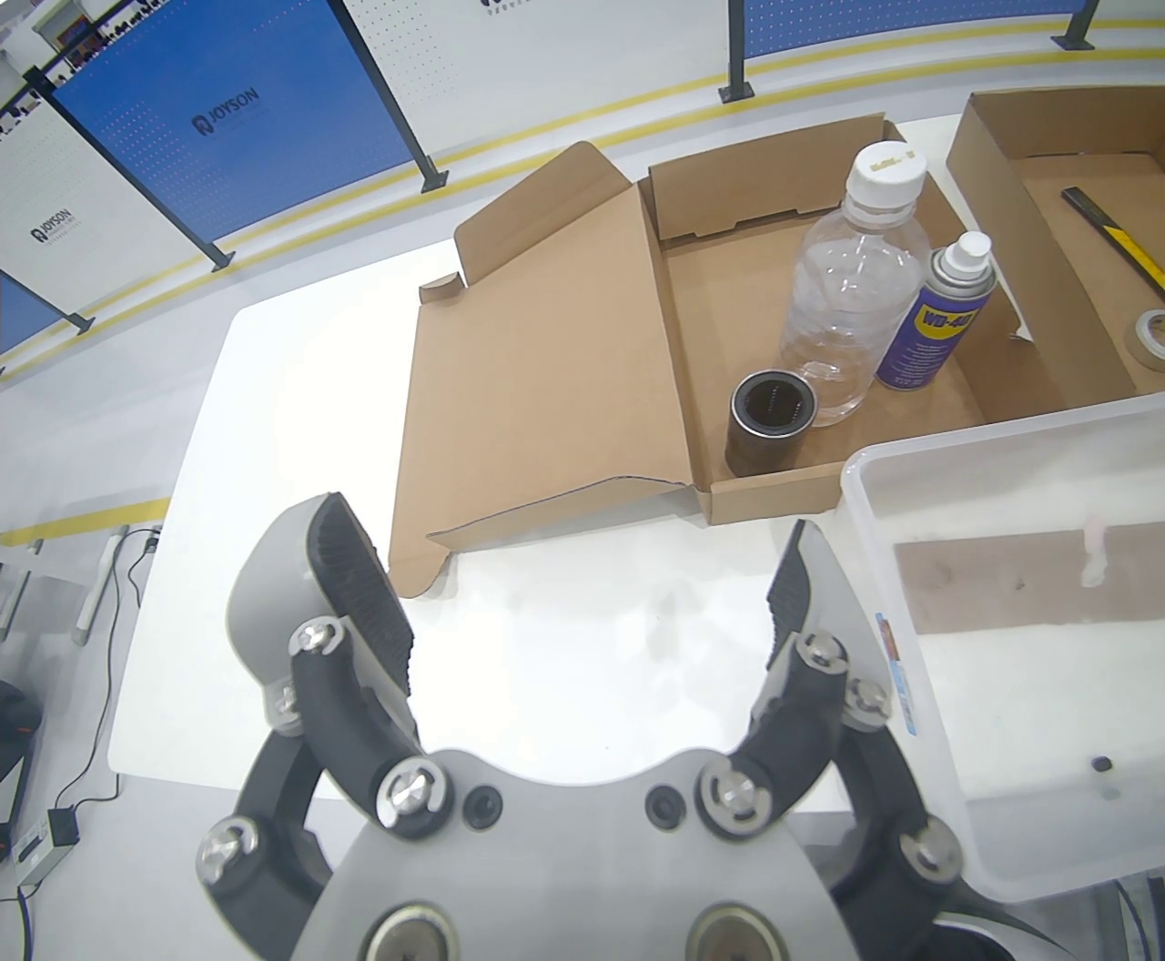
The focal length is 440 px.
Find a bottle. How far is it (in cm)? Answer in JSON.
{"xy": [859, 271], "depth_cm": 20.7}
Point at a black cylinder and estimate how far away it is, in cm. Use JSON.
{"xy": [774, 405], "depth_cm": 28.4}
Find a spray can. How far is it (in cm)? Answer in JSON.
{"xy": [960, 278], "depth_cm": 23.3}
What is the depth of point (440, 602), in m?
0.36
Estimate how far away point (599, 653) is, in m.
0.31
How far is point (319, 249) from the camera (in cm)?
230.1
